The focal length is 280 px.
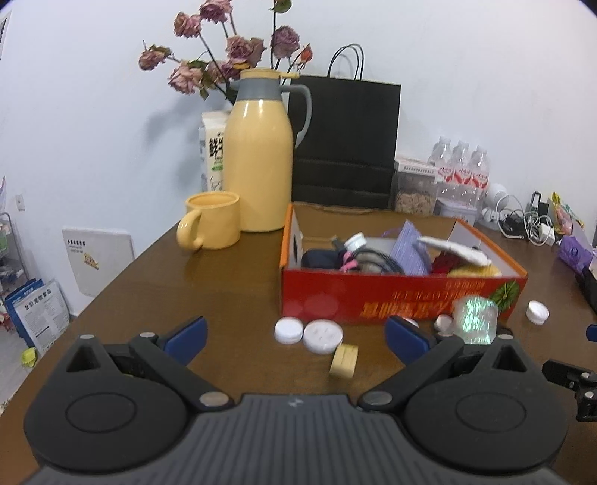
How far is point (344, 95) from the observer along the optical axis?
0.55 meters

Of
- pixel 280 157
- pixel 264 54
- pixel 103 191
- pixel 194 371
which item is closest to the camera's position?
pixel 194 371

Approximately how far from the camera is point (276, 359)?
25.6 centimetres

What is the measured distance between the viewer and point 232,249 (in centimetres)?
46.4

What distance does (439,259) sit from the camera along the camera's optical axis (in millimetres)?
355

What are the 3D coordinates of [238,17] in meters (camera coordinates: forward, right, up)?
(0.553, -0.157, 0.632)

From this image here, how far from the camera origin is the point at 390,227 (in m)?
0.49

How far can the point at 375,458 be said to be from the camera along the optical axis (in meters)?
0.04

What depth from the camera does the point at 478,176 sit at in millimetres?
638

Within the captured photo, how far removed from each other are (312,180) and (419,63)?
1.481 ft

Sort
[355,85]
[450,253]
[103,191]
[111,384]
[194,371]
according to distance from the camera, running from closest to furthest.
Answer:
[111,384] < [194,371] < [450,253] < [355,85] < [103,191]

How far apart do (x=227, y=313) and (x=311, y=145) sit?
0.44 m

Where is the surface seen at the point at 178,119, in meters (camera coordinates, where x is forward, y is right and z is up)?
(0.695, -0.343, 0.377)

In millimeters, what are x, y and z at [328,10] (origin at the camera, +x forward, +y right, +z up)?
(531, 84, 629)

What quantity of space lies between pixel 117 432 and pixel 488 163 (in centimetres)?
92.4

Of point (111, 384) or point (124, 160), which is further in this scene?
point (124, 160)

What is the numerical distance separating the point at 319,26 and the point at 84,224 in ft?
3.53

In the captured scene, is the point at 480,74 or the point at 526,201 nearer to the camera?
the point at 480,74

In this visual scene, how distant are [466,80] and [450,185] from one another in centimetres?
32.2

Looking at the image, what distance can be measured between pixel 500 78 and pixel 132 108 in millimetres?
1134

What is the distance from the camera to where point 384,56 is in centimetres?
57.7

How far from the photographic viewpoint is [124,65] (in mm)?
618

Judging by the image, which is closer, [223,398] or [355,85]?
[223,398]
